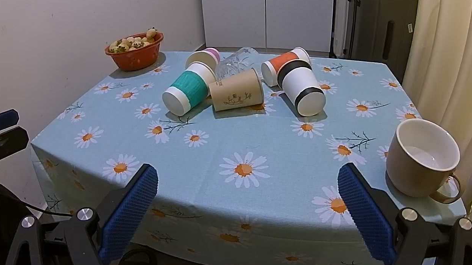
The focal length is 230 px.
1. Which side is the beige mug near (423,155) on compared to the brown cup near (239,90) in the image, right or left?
Right.
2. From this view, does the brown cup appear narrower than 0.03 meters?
No.
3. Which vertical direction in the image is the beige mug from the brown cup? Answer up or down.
Down.
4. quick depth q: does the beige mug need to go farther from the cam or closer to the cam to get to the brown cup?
Farther.
